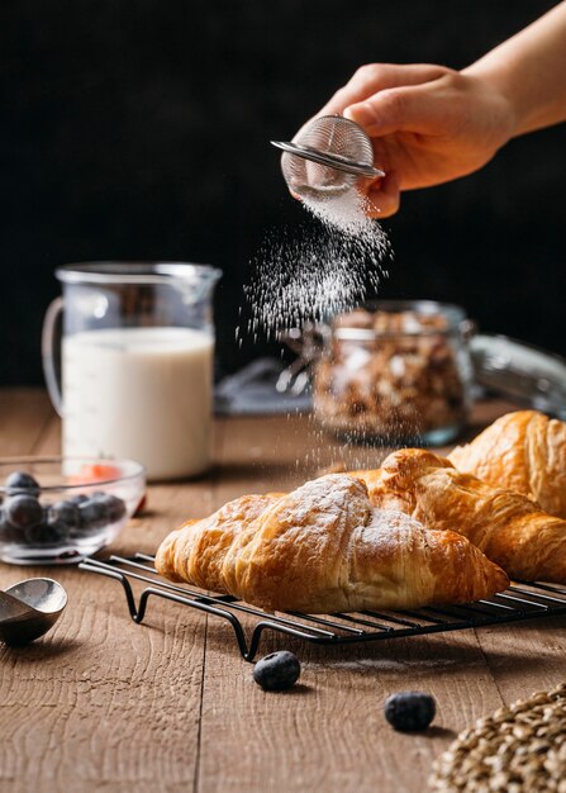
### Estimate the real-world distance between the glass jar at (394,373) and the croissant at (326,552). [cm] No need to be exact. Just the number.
42

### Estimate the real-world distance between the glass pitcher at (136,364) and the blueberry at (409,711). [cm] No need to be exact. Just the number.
41

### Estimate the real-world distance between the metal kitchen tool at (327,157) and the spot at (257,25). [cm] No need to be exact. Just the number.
65

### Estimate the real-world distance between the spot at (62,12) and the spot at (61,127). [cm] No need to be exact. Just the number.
9

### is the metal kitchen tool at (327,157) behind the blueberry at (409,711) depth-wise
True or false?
True.

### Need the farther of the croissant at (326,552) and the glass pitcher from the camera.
glass pitcher

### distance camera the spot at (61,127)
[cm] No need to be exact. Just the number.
140

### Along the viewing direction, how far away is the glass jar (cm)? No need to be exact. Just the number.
111

